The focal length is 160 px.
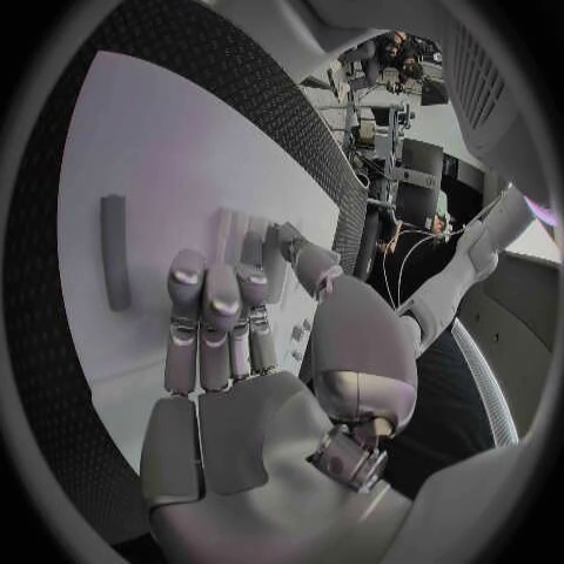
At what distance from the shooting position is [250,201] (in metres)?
0.137

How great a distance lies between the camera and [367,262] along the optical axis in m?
1.177

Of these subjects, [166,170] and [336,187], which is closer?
[166,170]

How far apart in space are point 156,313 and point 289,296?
0.172 m

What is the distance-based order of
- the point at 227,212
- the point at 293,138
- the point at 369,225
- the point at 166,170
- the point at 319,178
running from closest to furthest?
the point at 166,170, the point at 227,212, the point at 293,138, the point at 319,178, the point at 369,225

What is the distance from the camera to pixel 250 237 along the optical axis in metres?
0.139

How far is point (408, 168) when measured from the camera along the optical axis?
0.764m

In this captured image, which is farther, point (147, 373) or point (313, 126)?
point (313, 126)

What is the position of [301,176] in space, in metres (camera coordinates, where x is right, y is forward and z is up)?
(0.028, 0.187, 0.107)

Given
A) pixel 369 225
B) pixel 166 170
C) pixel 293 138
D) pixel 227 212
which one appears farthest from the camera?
pixel 369 225

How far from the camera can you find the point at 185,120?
0.074 m

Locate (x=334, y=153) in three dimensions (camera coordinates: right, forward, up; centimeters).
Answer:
(10.1, 24.7, 18.8)

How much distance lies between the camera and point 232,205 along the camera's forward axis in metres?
0.124

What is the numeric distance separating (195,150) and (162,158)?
0.024 meters

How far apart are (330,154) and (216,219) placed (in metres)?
0.233

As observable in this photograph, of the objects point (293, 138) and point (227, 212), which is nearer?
point (227, 212)

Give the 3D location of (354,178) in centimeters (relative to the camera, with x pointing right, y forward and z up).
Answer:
(20.3, 37.0, 22.3)

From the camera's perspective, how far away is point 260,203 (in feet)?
0.481

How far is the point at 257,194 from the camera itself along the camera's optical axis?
14.1 centimetres

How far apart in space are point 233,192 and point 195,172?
35 mm

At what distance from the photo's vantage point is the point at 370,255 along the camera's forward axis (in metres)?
1.176

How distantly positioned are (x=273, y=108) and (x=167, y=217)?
0.432ft

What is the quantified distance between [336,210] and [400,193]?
97.0 cm
